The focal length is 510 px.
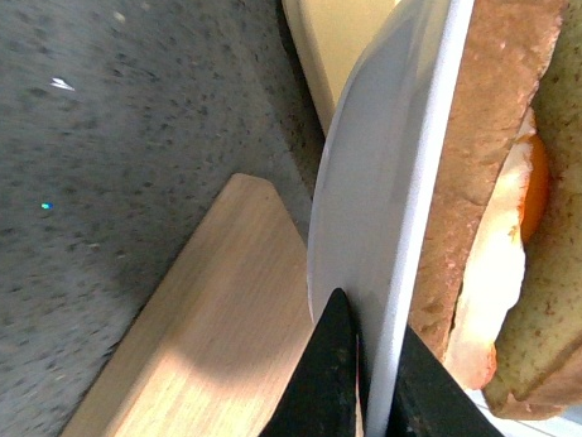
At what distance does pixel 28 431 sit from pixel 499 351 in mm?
137

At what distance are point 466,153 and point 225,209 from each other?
0.093 m

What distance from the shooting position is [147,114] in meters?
0.139

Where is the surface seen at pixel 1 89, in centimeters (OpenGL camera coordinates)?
(-5.9, 2.6, -10.4)

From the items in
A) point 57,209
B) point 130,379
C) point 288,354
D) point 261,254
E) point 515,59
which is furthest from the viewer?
point 288,354

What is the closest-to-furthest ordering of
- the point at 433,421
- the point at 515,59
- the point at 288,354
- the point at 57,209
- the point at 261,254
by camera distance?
1. the point at 433,421
2. the point at 515,59
3. the point at 57,209
4. the point at 261,254
5. the point at 288,354

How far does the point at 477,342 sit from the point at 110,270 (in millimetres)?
105

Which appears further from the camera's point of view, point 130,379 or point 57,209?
point 130,379

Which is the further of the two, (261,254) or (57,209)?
(261,254)

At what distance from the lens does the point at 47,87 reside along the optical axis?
113 mm

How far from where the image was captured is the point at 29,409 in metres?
0.127

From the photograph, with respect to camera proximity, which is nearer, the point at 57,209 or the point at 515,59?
the point at 515,59

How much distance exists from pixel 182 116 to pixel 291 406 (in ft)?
0.348

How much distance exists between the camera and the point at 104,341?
0.465 ft

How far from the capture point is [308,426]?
0.210 ft

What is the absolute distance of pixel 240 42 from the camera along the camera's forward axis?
0.546 ft

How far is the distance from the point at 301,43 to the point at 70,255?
0.374 ft

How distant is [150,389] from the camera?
0.476ft

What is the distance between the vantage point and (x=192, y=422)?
0.163 m

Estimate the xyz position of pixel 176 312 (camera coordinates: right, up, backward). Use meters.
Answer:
(-0.035, -0.029, -0.155)

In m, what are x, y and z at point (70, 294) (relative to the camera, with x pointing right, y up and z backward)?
(-0.056, -0.020, -0.130)

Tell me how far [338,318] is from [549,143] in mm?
96

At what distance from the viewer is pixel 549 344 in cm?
13.8
